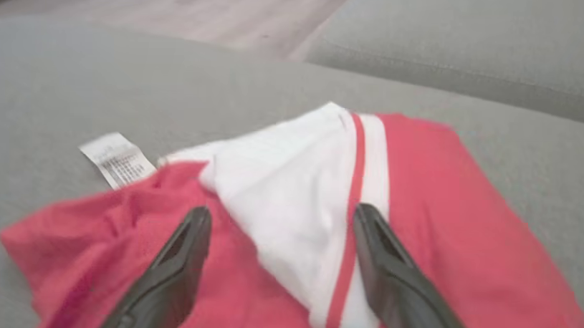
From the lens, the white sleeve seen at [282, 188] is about 13 centimeters away.
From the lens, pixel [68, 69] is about 31 centimeters away.
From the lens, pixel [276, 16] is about 157 centimeters away.
